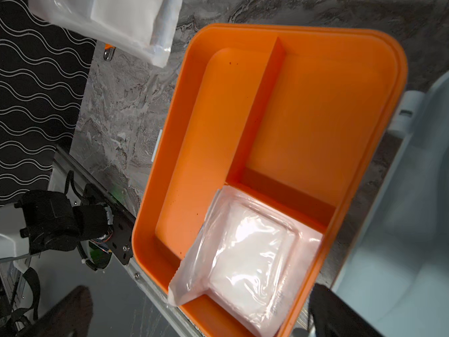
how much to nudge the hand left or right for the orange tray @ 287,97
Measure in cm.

It comes to 6.3 cm to the right.

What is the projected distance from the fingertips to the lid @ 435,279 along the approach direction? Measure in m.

About 0.029 m along the axis.

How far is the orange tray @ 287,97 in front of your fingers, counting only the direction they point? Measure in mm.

Approximately 116 mm.

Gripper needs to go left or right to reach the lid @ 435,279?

That's right.

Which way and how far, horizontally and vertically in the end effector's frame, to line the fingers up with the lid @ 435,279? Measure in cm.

Move 13.5 cm to the right and 2.2 cm down.

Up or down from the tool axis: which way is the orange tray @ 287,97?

Go up.

